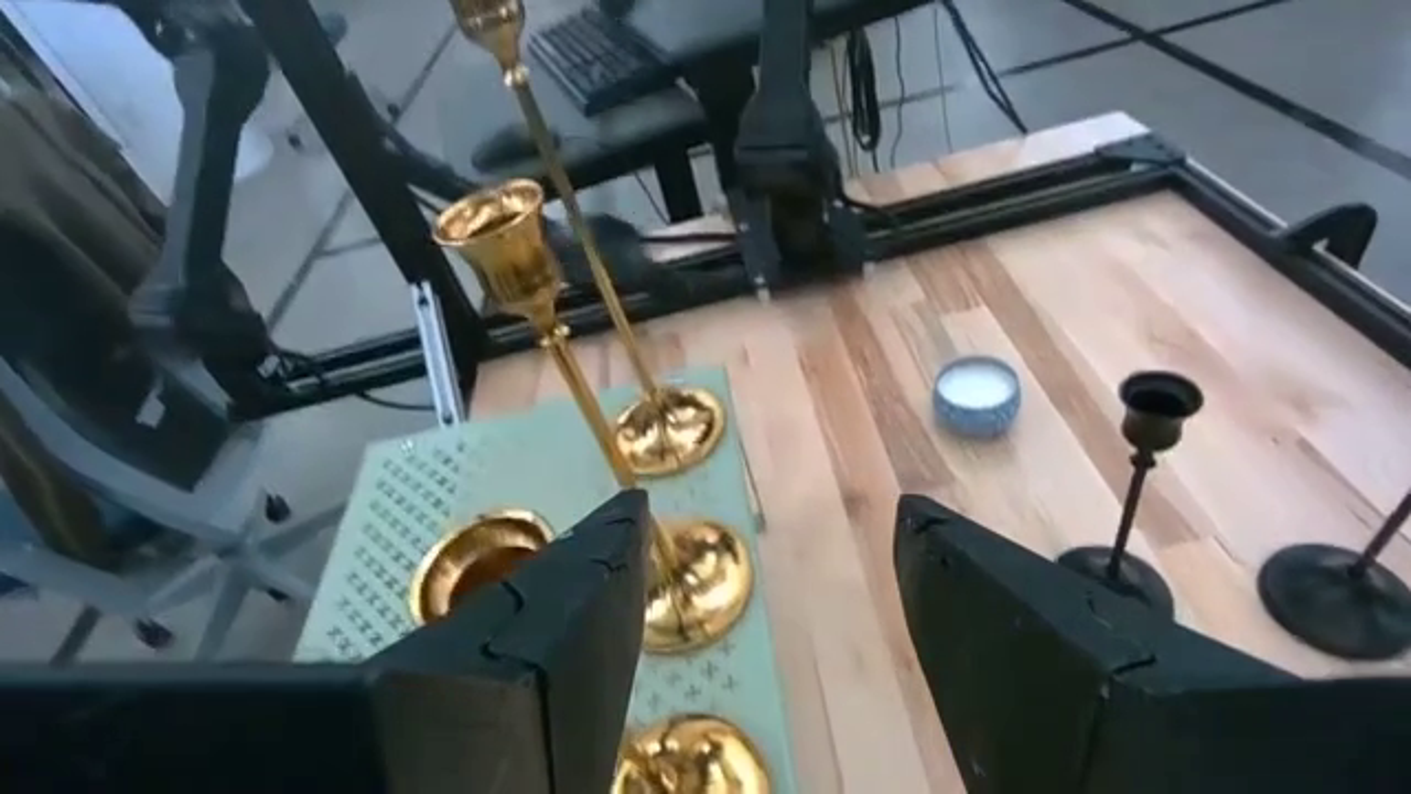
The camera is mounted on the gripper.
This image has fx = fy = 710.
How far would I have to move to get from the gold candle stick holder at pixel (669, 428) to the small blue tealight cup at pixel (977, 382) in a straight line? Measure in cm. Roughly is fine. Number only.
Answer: 27
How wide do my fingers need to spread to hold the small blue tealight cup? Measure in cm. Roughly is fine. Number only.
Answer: 6
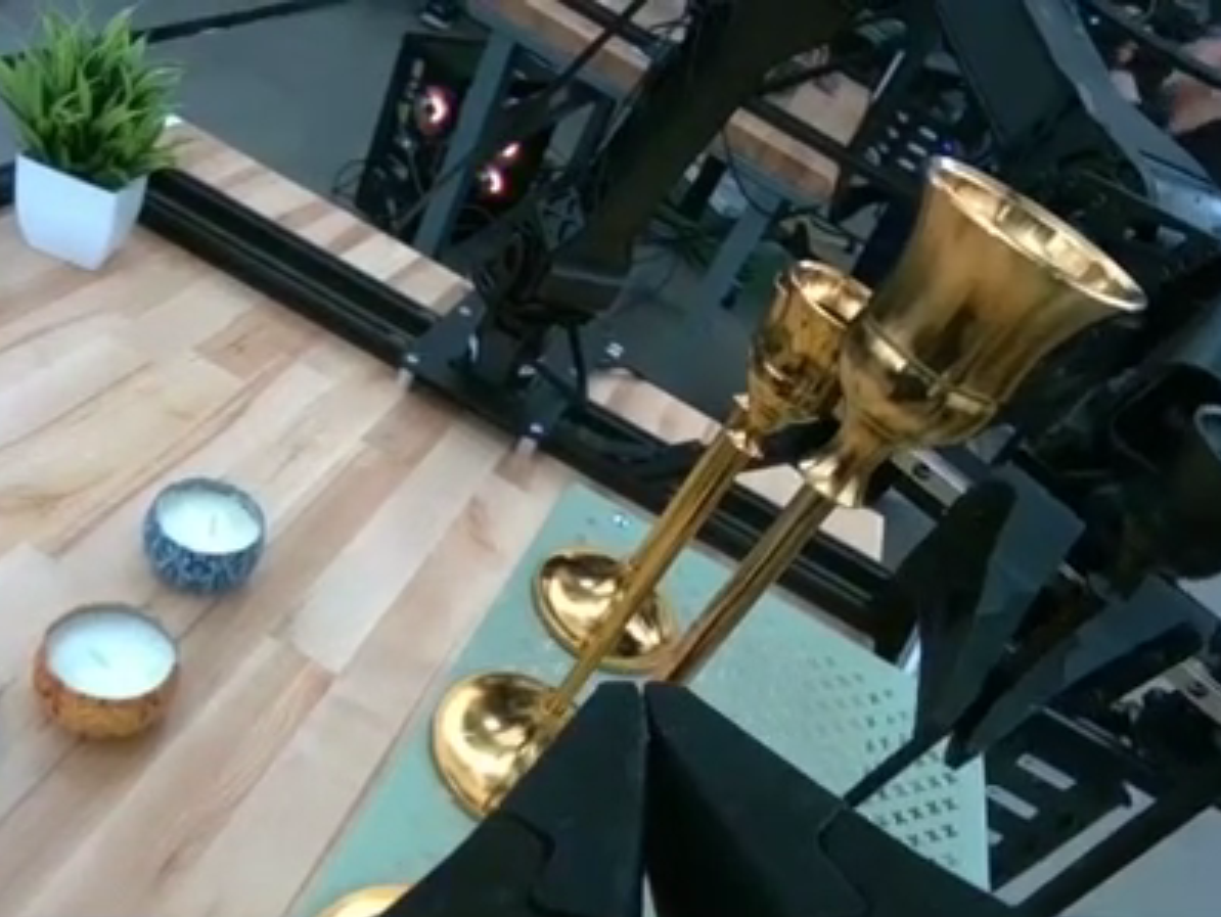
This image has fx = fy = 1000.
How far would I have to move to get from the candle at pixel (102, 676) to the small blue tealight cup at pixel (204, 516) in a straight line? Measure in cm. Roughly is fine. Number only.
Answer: 12
